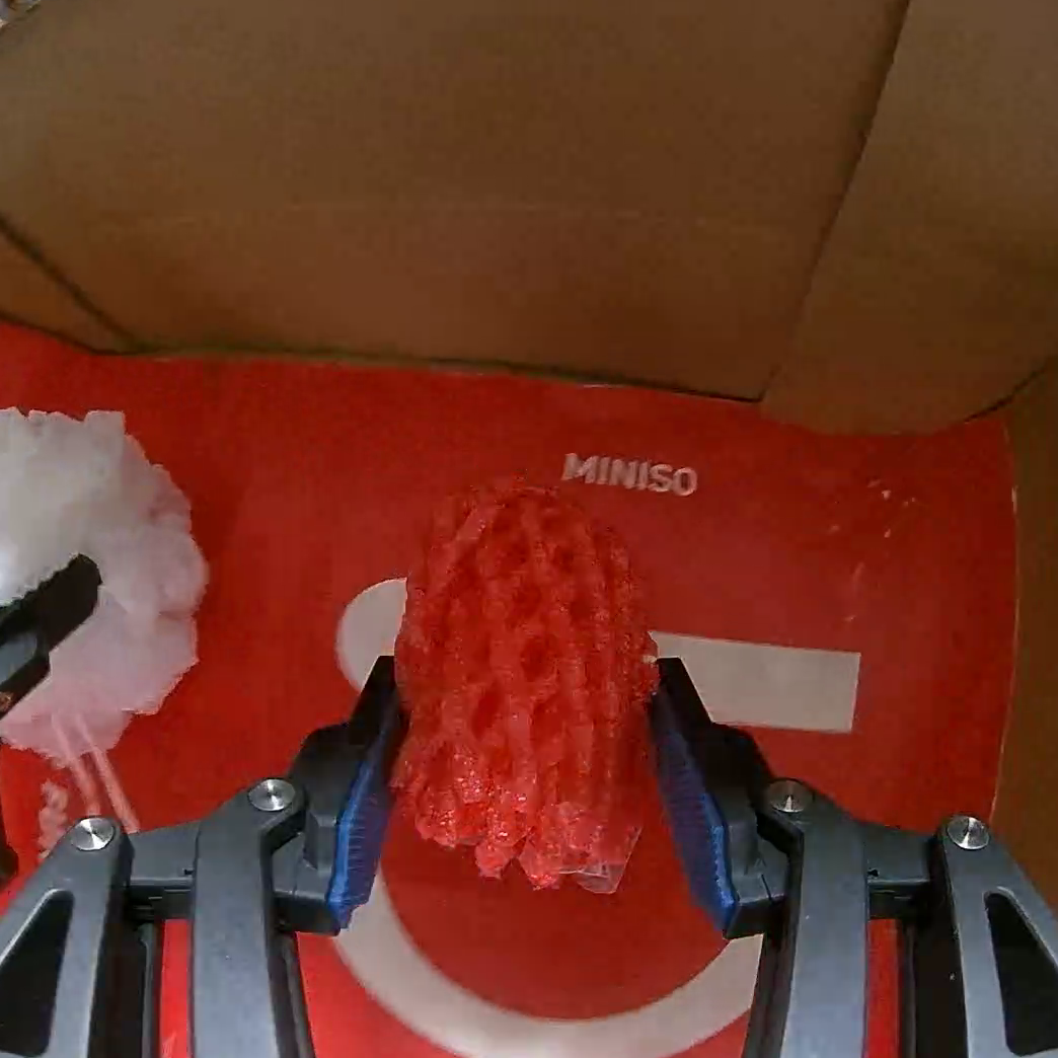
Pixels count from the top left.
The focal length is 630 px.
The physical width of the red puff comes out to 43 mm.
